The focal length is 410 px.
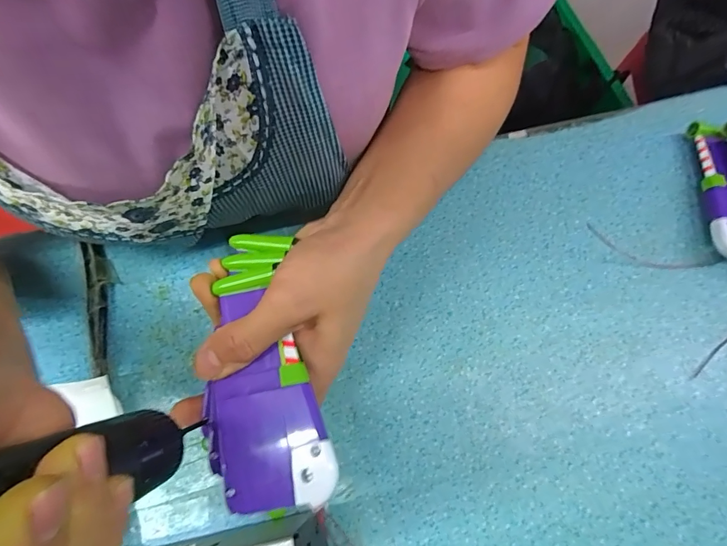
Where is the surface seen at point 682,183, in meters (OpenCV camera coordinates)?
(0.262, -0.073, 0.328)

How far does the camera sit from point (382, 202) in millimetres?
233

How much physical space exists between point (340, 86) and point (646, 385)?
278mm

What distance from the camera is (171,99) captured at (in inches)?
7.65

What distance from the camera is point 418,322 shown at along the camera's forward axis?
0.964 feet

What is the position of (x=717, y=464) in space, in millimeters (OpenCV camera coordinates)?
(234, 127, 253)

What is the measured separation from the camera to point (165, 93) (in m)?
0.192

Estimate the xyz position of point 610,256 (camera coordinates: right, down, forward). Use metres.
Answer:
(0.189, -0.012, 0.304)

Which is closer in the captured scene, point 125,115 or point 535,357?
point 125,115

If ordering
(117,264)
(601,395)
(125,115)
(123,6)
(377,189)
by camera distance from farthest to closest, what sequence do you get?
(117,264) > (601,395) > (377,189) > (125,115) > (123,6)

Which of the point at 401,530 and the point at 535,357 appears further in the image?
the point at 535,357

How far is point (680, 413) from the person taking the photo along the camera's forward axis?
265 mm

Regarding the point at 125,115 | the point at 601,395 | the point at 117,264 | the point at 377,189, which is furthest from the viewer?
the point at 117,264

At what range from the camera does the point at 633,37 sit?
1.769 meters

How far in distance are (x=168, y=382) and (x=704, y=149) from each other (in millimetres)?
447

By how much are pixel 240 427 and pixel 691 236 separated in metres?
0.352

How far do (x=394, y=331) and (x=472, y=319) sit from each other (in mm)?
58

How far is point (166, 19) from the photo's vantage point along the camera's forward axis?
0.173 m

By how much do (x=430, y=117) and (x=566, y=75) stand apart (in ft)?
1.891

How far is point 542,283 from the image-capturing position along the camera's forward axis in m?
0.302

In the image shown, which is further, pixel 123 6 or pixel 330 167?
pixel 330 167

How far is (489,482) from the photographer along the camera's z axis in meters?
0.253
